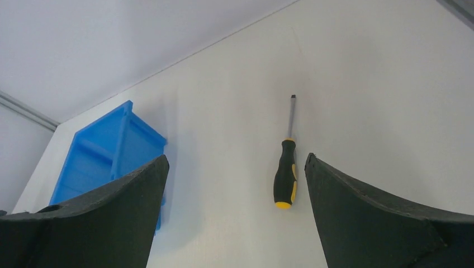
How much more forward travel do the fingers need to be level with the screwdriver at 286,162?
3.8 in forward.
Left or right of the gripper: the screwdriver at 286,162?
Right.
